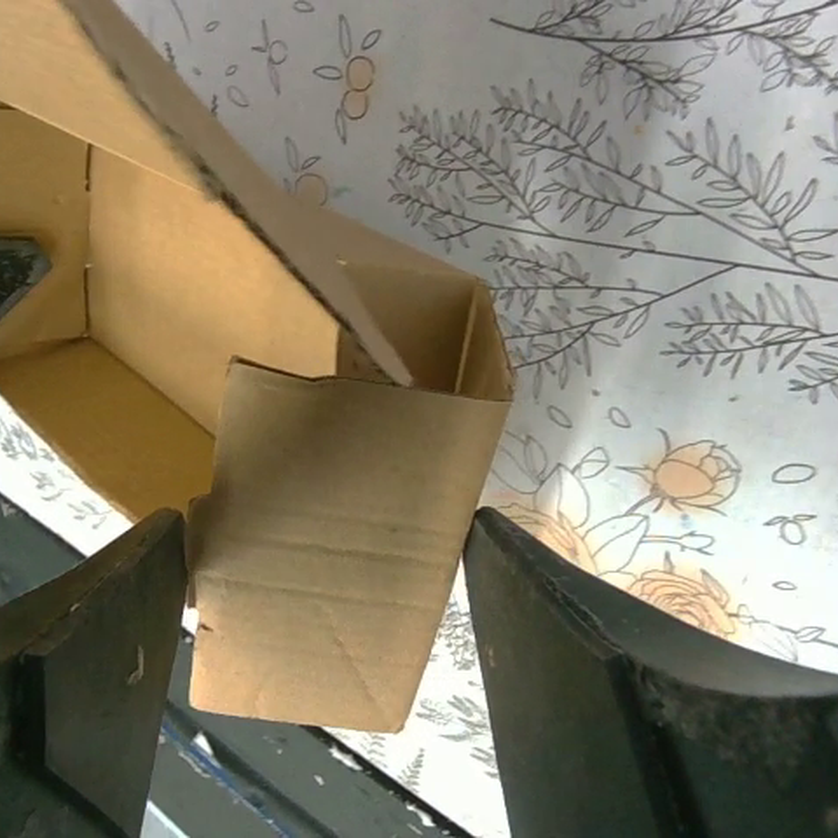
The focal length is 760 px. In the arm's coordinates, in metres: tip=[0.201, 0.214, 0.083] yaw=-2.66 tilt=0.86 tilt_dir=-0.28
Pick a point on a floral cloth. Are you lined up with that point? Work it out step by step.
Floral cloth: at (737, 184)
Going straight down, the gripper lands at: (325, 520)
Error right in the picture: about 0.047 m
Error up in the picture: about 0.062 m
Picture right, in the arm's axes = (cos(yaw), sin(yaw)) = (cos(-2.66), sin(-2.66)) = (-0.886, -0.463)
Picture up, in the arm's axes = (-sin(yaw), cos(yaw)) = (0.463, -0.886)
Move = error right * picture right + error up * picture up = 0.047 * (-0.886, -0.463) + 0.062 * (0.463, -0.886) = (-0.013, -0.077) m
Goal = tip + move = (0.201, 0.214) + (-0.013, -0.077) = (0.188, 0.137) m
Distance to move = sqrt((-0.013)^2 + (-0.077)^2) = 0.078 m
Lined up (within 0.02 m)? 0.078 >= 0.02, so no
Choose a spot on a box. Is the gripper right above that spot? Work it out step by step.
Box: at (248, 426)
Going straight down, the gripper lands at: (325, 520)
Error right in the picture: about -0.001 m
Error up in the picture: about 0.024 m
Picture right, in the arm's axes = (cos(yaw), sin(yaw)) = (cos(-2.66), sin(-2.66)) = (-0.886, -0.463)
Picture up, in the arm's axes = (-sin(yaw), cos(yaw)) = (0.463, -0.886)
Move = error right * picture right + error up * picture up = -0.001 * (-0.886, -0.463) + 0.024 * (0.463, -0.886) = (0.012, -0.021) m
Goal = tip + move = (0.201, 0.214) + (0.012, -0.021) = (0.213, 0.193) m
Distance to move = sqrt(0.012^2 + (-0.021)^2) = 0.024 m
Lined up (within 0.02 m)? 0.024 >= 0.02, so no
